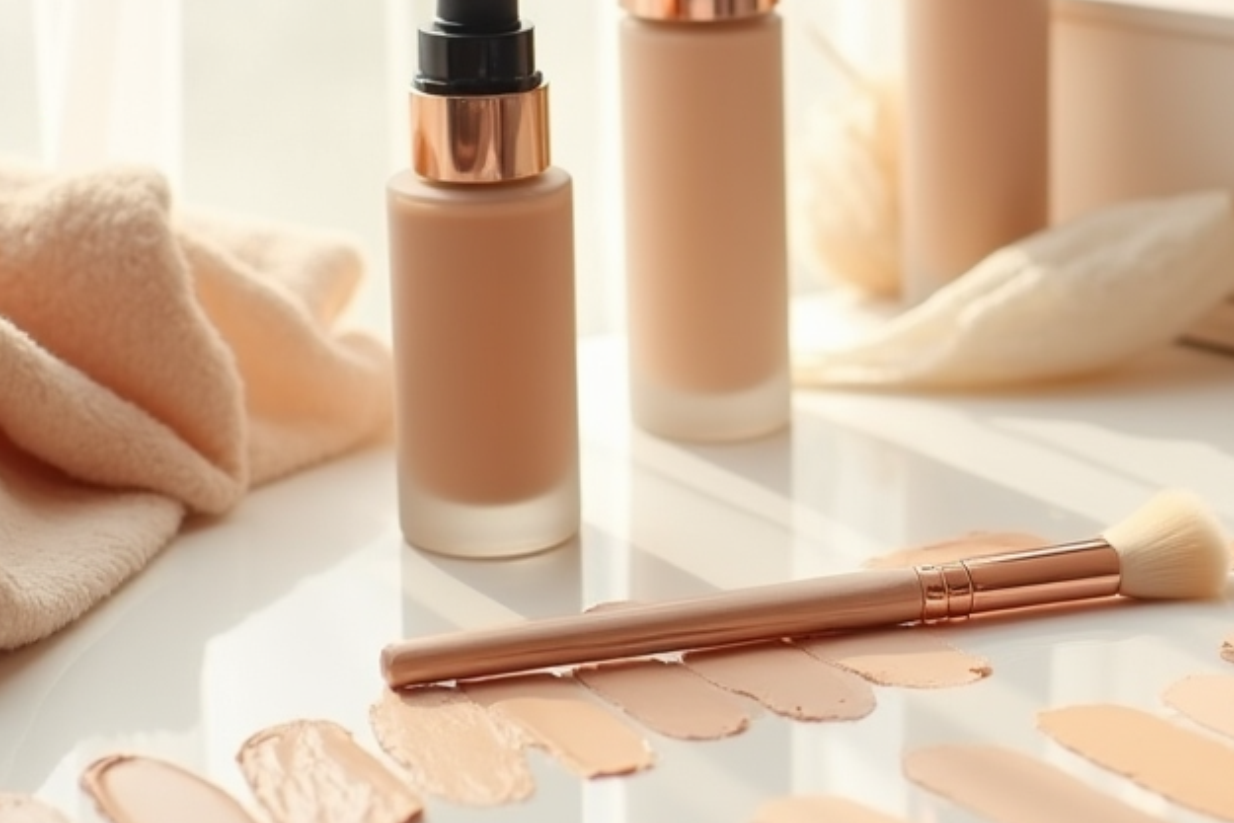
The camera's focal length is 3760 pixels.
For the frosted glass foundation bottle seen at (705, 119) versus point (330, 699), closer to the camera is point (330, 699).
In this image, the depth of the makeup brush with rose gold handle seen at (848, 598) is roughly 65.2 centimeters.
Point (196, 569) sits 69.5 centimeters from the camera.
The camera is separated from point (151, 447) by 69.9 centimeters.
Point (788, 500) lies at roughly 72.9 centimeters from the camera.
